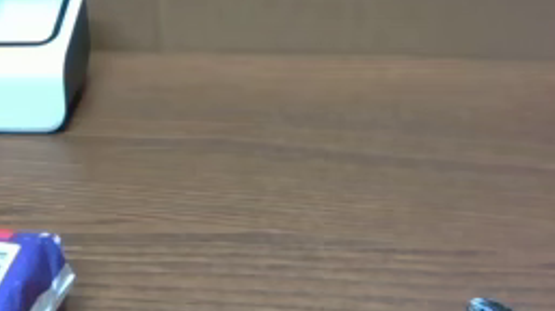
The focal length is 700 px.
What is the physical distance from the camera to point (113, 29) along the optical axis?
0.642 m

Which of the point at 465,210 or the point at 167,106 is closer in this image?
the point at 465,210

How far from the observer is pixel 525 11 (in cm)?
60.4

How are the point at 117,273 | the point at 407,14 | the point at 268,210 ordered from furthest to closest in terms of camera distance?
the point at 407,14 > the point at 268,210 > the point at 117,273

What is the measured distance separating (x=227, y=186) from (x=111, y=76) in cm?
19.7

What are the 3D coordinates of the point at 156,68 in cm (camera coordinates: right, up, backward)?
(-10.7, 7.7, -61.2)

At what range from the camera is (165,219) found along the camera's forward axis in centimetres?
42.6

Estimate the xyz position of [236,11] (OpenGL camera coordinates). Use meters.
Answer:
(-0.037, 0.128, -0.623)

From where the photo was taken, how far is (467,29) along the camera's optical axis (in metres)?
0.615

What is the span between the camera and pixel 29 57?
0.488 metres

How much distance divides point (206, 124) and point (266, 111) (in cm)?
4.8

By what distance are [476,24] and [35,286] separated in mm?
436

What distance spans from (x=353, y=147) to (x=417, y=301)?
146 mm

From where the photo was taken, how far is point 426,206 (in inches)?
17.58

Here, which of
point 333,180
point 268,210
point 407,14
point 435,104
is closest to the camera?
point 268,210

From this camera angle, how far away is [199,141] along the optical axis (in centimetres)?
50.4

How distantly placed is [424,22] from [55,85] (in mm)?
311

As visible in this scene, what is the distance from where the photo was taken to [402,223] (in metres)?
0.431

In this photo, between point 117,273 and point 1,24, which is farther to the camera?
point 1,24

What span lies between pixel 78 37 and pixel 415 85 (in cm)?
26.6

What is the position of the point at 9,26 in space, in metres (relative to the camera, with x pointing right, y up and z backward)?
(-0.205, 0.098, -0.508)

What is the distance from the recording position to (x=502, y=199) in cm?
45.5

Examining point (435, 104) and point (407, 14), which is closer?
point (435, 104)
